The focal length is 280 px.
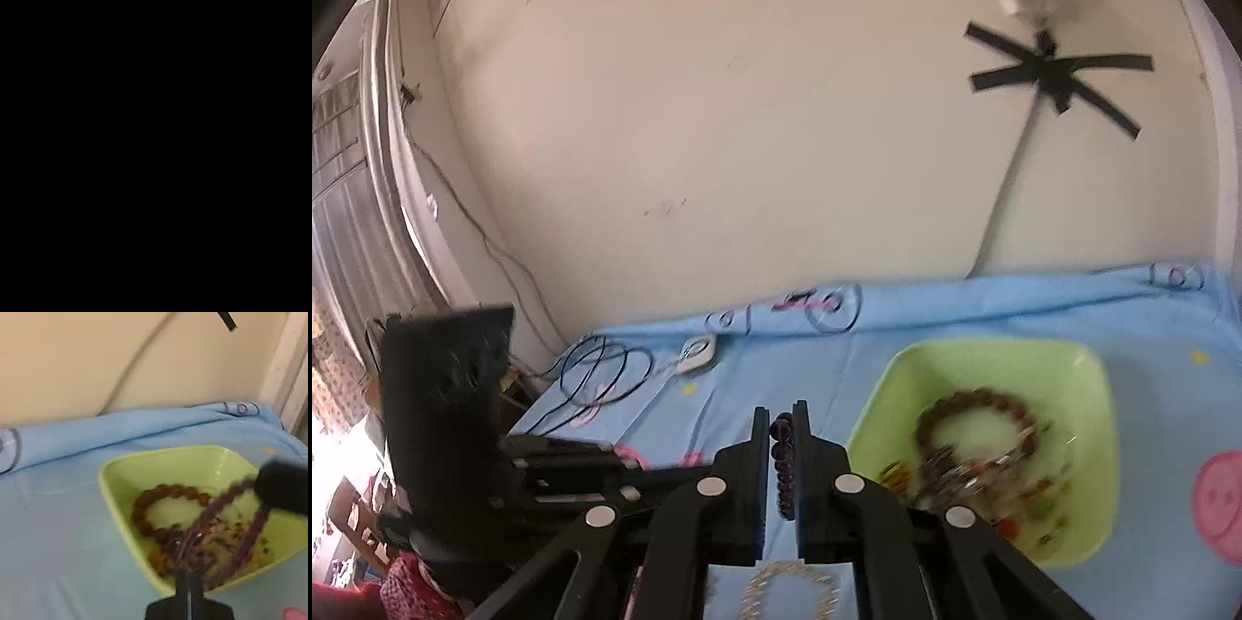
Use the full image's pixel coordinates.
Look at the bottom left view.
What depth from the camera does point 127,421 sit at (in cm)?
40.0

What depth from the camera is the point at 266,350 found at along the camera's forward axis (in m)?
0.525

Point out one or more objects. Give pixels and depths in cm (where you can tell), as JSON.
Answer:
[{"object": "brown bead bracelet", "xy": [166, 509]}, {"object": "dark purple bead strand", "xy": [231, 516]}, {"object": "green bowl", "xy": [118, 479], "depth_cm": 29.1}]

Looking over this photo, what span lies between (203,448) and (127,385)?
6.18 inches

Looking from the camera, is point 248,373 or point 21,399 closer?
point 21,399

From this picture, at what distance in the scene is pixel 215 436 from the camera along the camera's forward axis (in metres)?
0.463

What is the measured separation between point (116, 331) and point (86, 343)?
4.3cm

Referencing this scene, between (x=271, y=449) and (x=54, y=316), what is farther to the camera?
(x=271, y=449)

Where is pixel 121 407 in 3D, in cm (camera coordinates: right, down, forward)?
(-5.0, -8.9, 42.3)

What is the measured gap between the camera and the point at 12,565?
22.5 centimetres

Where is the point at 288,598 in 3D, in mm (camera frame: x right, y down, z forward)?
(132, 127, 233)

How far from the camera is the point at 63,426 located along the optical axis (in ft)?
1.168

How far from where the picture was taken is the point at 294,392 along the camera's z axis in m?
0.576

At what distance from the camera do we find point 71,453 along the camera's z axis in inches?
14.31

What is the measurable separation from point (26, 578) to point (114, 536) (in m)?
0.096

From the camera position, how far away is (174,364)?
431 millimetres

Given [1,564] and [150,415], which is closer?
[1,564]

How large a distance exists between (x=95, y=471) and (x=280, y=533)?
228 mm
